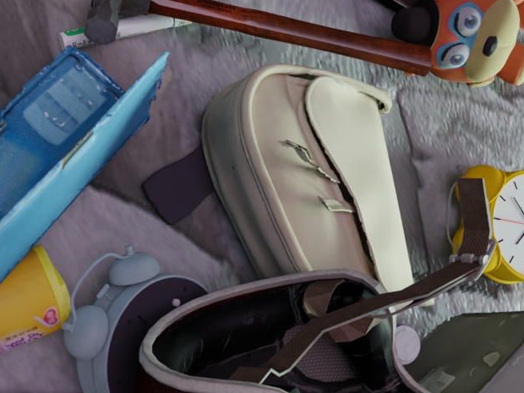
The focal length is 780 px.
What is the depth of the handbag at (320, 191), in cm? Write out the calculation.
Edges: (282, 63), (282, 275)
Physical span ≈ 17.9 cm
Apparent span = 275 − 63 = 212 px
Depth = focal length × physical span ÷ apparent span = 780 × 17.9 ÷ 212 = 65.9 cm
